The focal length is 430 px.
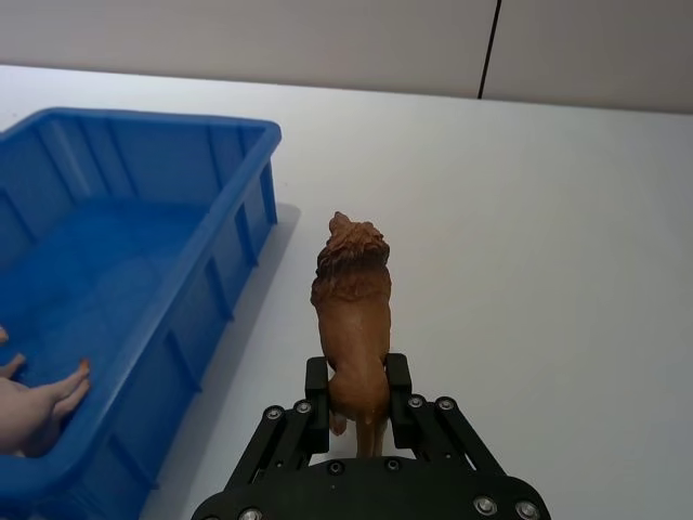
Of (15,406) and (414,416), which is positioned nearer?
(414,416)

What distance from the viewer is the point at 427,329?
249 mm

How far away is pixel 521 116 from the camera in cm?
45.1

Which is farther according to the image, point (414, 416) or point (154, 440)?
point (154, 440)

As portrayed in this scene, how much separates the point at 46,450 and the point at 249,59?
467 millimetres

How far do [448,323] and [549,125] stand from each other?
29.5 centimetres

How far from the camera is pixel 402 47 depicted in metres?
0.48

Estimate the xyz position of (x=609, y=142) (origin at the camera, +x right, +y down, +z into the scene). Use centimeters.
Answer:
(25.4, -11.4, 40.7)

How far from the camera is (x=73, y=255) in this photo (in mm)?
289

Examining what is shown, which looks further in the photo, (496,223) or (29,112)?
(29,112)

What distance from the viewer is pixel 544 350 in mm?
237

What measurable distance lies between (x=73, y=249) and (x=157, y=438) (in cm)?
17.6

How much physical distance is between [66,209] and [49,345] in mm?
128

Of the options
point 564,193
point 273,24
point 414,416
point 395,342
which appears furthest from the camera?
point 273,24

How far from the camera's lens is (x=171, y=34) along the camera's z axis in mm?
507

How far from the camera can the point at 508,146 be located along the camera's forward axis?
15.89 inches

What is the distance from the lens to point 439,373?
22.7cm

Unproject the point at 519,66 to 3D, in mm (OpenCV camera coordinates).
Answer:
(192, -214, 468)

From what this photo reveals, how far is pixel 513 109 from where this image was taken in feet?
1.52

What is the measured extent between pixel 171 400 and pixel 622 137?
455 millimetres

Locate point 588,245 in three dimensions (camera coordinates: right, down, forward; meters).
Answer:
(0.175, -0.011, 0.304)

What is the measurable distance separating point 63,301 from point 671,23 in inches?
22.65

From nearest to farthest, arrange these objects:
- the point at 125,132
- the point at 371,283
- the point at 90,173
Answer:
the point at 371,283 < the point at 125,132 < the point at 90,173
